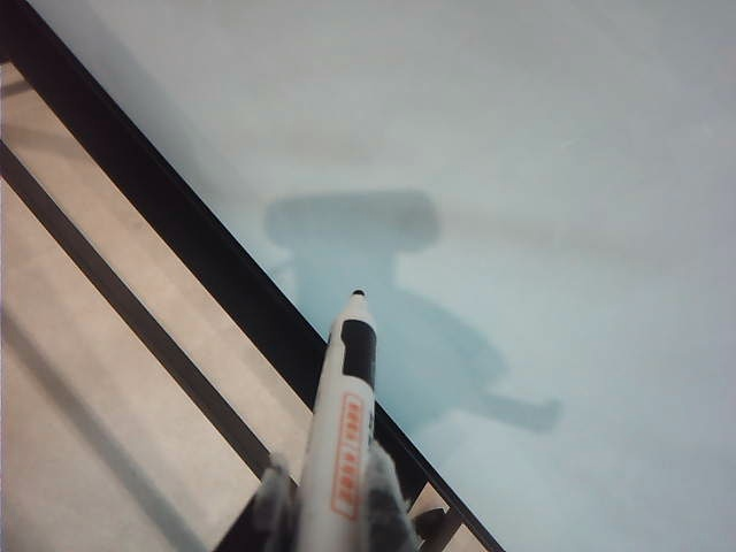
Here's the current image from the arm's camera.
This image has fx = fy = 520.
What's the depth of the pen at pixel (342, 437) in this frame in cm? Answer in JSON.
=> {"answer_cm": 10.3}
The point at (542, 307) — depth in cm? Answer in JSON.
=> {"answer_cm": 20.4}
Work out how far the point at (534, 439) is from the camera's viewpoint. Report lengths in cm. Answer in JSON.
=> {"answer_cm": 25.1}
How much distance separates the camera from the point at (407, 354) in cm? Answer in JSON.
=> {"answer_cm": 28.7}
